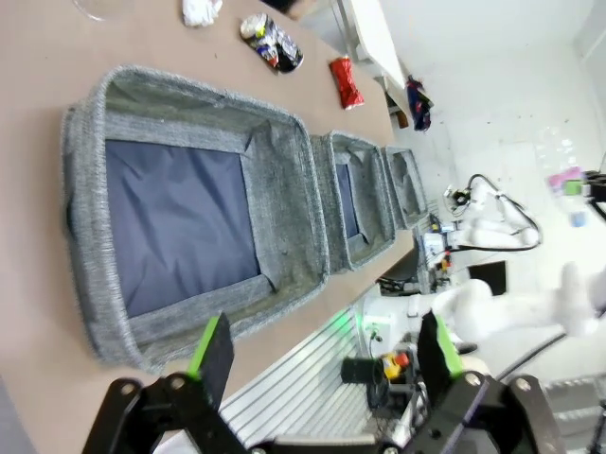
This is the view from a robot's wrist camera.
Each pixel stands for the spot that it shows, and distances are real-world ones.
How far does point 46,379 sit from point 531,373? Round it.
I'd say 427 centimetres.
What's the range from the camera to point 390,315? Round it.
Approximately 100 centimetres.
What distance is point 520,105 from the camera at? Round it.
Approximately 293 centimetres.
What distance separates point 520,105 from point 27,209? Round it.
It comes to 389 centimetres.
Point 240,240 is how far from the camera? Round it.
Somewhere near 41 centimetres.
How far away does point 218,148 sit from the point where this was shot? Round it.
Roughly 40 centimetres.
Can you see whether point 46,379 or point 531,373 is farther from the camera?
It would be point 531,373.
